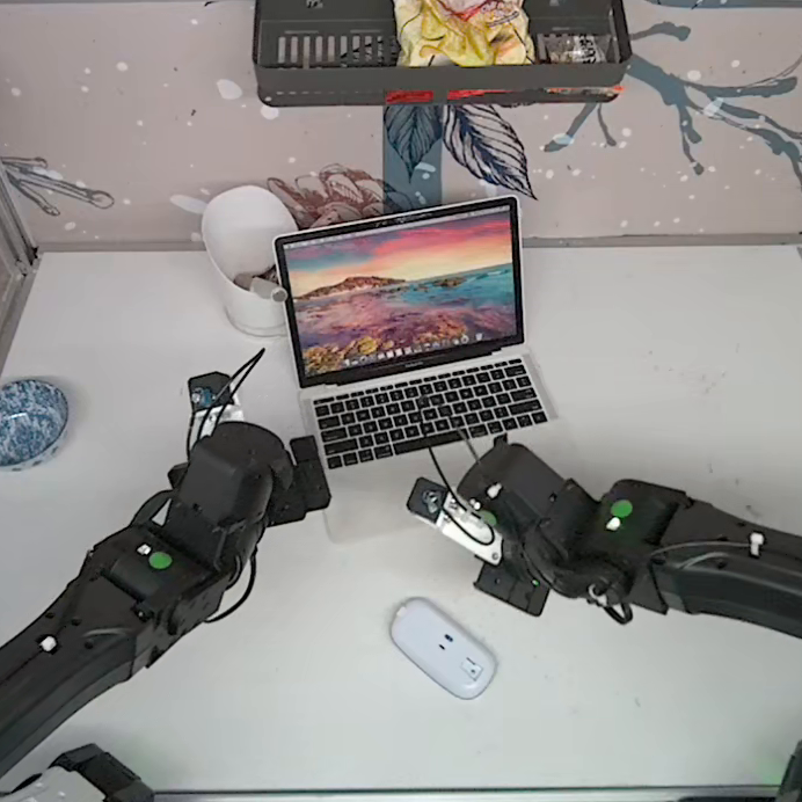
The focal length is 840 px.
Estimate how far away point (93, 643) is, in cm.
52.5
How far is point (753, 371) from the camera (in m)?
1.083
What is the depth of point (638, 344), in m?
1.112
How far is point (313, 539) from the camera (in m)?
0.945
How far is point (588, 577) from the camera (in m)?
0.580
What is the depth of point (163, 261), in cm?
123.2
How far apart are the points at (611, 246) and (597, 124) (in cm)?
19.4
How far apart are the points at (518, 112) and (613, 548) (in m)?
0.714
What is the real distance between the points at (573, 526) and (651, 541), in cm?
7.7
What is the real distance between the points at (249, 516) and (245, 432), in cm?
6.3
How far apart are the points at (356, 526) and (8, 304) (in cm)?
64.7
